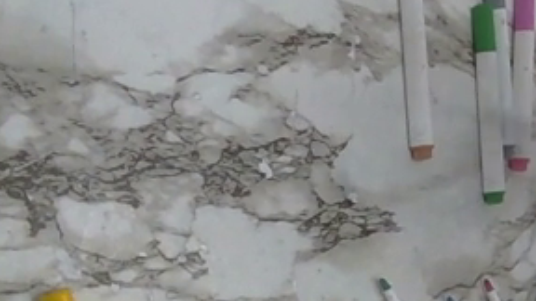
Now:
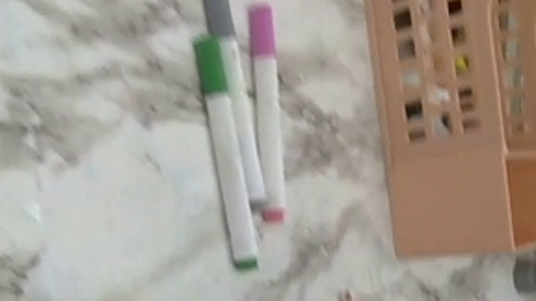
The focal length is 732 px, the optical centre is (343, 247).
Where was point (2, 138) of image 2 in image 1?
[335, 46]
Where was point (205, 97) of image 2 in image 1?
[476, 53]
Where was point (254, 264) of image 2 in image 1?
[499, 199]
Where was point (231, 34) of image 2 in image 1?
[502, 5]
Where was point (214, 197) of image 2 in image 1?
[474, 136]
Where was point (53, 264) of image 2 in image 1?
[355, 152]
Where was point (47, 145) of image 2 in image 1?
[362, 60]
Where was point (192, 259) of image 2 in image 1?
[452, 181]
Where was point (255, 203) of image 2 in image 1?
[506, 147]
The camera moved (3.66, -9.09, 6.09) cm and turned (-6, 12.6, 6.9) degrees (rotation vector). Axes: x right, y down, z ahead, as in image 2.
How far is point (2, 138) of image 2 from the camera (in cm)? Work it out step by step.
Same point in image 1: (335, 46)
Lens distortion: small
With the camera's turn undone = (335, 46) rotated by (6, -12.6, -6.9) degrees = (137, -34)
Shift in y = -34 - 138 = -172 px
Pixels from centre = -34 - 247 = -281 px
Depth = (focal length * move down - pixels from centre * move ahead) / shift = (732 * (-9.09) - (-281) * 6.09) / (-172) = (-6653.88 - (-1711.29)) / (-172) = -4942.59 / (-172) = 28.7 cm
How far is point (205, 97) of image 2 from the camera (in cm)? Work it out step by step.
Same point in image 1: (476, 53)
Lens distortion: small
With the camera's turn undone = (476, 53) rotated by (6, -12.6, -6.9) degrees = (286, -34)
Shift in y = -34 - 97 = -131 px
Pixels from centre = -34 - 247 = -281 px
Depth = (focal length * move down - pixels from centre * move ahead) / shift = (732 * (-9.09) - (-281) * 6.09) / (-131) = (-6653.88 - (-1711.29)) / (-131) = -4942.59 / (-131) = 37.7 cm
